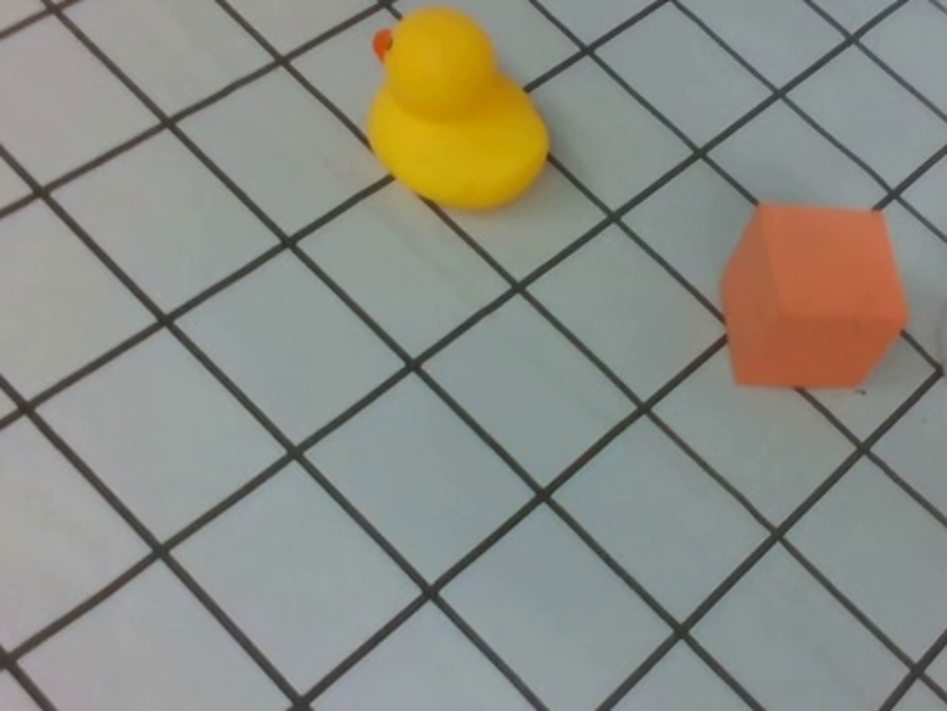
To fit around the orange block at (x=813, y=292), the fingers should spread 5cm.
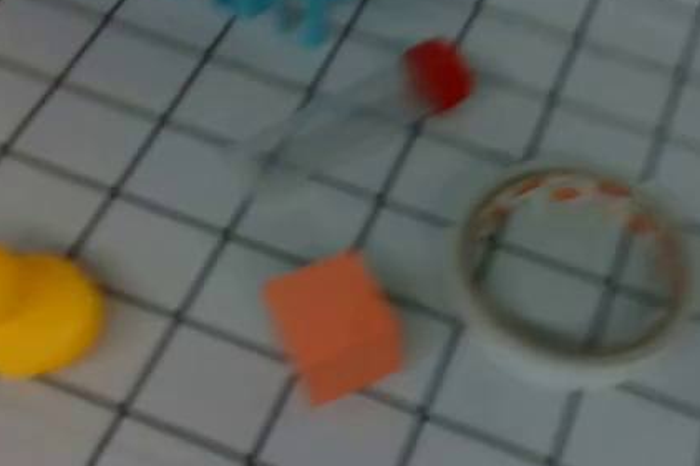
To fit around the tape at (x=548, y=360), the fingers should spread 9cm.
